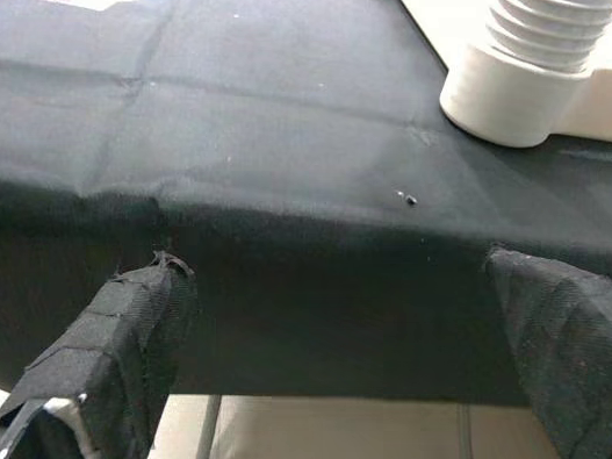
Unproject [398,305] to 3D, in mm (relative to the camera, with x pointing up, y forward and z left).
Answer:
(-26, 164, -32)

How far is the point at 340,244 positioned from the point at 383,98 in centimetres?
10.8

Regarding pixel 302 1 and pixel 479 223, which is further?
pixel 302 1

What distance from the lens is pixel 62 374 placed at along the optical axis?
0.063 m

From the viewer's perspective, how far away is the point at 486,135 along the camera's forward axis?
0.686ft

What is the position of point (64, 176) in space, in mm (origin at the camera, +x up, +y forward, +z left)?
(17, 150, 76)

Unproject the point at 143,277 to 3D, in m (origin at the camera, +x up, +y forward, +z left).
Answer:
(-0.009, 0.087, 0.029)

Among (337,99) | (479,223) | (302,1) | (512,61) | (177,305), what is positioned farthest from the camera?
(302,1)

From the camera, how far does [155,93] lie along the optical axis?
19.6cm

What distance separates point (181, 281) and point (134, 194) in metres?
0.062

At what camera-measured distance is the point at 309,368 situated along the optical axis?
18.3 centimetres

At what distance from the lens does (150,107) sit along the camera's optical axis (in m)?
0.187

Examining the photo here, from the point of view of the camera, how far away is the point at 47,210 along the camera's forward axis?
14.2 cm

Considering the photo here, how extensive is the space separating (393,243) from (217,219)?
0.057 m

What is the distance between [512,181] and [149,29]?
0.190m

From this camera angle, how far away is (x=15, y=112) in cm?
16.9

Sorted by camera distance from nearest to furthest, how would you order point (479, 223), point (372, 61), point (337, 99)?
point (479, 223), point (337, 99), point (372, 61)

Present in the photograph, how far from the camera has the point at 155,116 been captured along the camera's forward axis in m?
0.183

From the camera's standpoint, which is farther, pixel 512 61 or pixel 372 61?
pixel 372 61

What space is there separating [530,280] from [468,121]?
0.459ft

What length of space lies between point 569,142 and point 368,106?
0.098 m

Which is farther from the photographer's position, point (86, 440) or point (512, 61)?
point (512, 61)

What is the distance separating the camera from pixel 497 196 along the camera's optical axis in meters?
0.177
